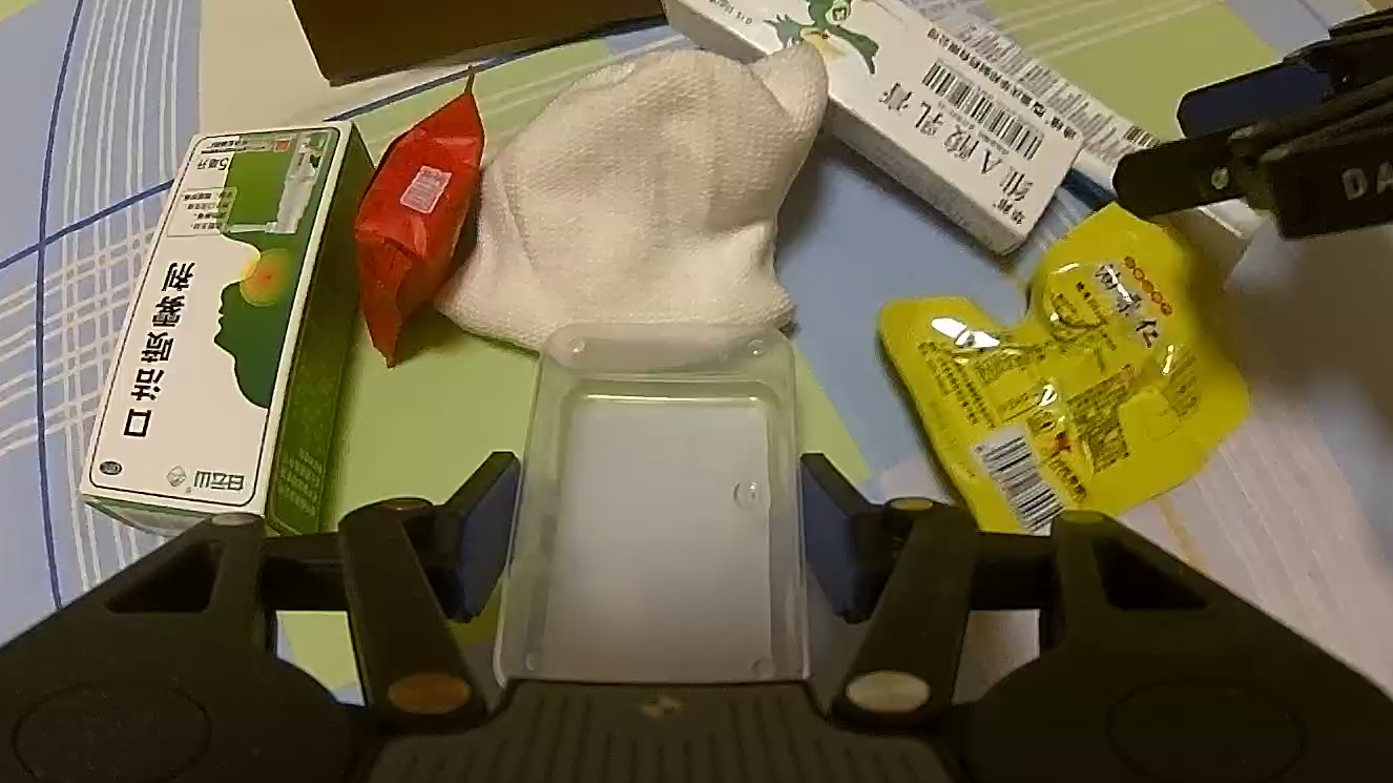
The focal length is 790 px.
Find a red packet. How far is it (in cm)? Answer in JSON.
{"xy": [418, 221], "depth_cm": 17.6}
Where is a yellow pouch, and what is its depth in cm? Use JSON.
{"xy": [1069, 369], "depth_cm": 17.9}
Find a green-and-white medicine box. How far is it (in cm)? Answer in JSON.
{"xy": [228, 327], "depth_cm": 16.8}
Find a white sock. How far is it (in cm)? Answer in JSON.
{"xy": [649, 199], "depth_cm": 18.0}
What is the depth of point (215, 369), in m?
0.162
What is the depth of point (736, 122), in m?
0.171
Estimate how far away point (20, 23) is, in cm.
27.5
